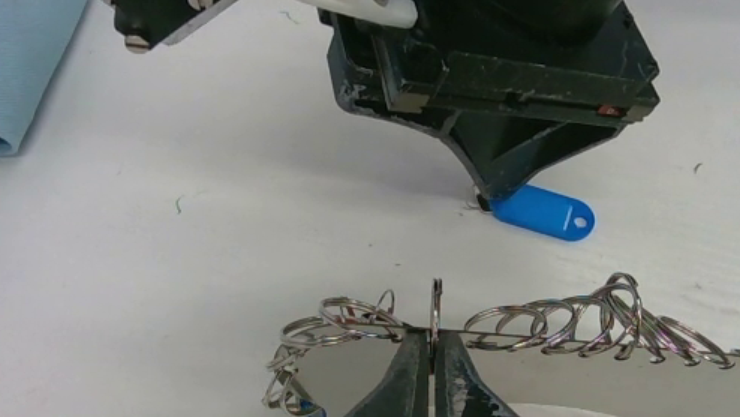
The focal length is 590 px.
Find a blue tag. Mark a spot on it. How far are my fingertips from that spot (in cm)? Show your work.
Where the fingertips would meet: at (432, 344), depth ≈ 14.9 cm
Blue tag: at (534, 209), depth ≈ 25.8 cm
Forward = object depth − fingertip depth = 25.8 − 14.9 = 10.9 cm
Right of the fingertips ≈ 4.3 cm
Down from the fingertips ≈ -4.5 cm
Total distance = √(forward² + right² + down²) = √(10.9² + 4.3² + (-4.5)²) = 12.6 cm
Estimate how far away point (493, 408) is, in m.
0.09
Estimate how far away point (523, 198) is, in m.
0.26
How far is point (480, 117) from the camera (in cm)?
19.2
